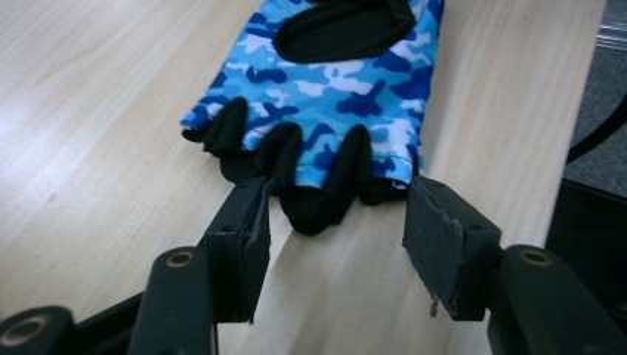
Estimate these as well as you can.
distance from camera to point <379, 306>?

~4.2 inches

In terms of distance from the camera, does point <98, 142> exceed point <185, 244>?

Yes

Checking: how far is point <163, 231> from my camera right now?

~5.2 inches

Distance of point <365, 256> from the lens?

~4.5 inches

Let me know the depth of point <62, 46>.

~7.8 inches

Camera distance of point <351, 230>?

~4.7 inches

